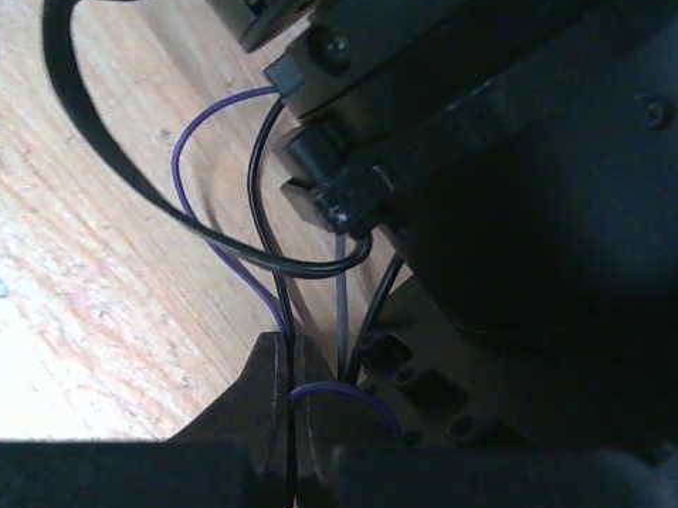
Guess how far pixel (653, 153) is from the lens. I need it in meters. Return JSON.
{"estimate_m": 0.065}
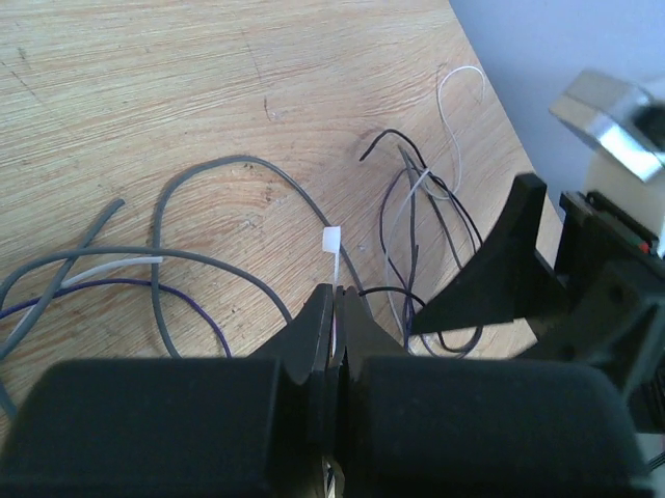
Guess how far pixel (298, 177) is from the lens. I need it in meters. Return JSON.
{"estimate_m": 0.246}
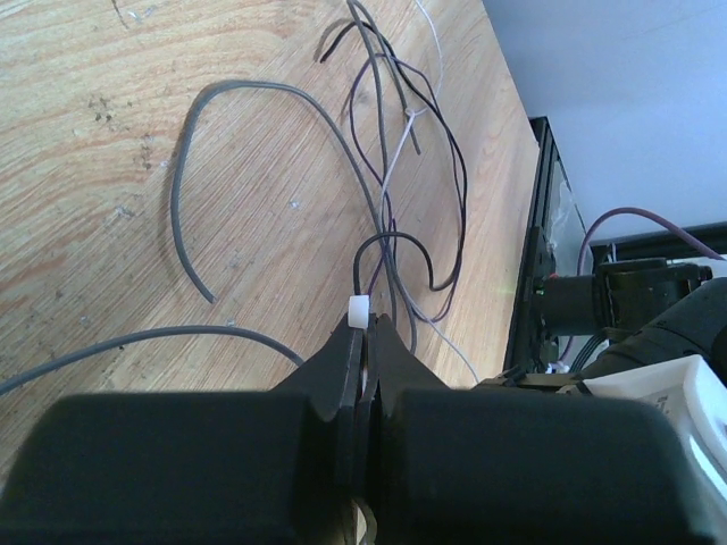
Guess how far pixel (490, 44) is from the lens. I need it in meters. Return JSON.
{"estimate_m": 0.487}
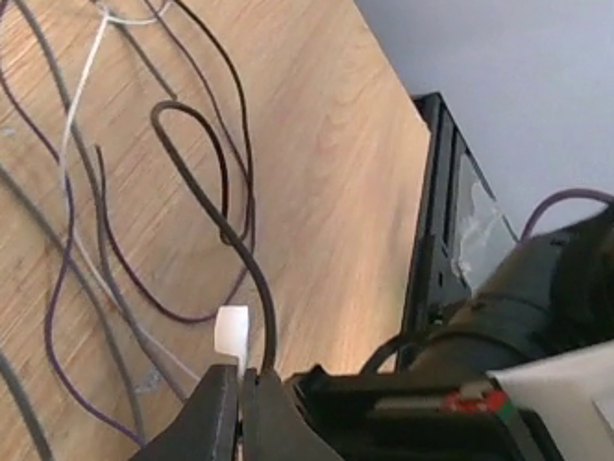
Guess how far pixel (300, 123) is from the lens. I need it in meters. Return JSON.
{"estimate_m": 0.467}
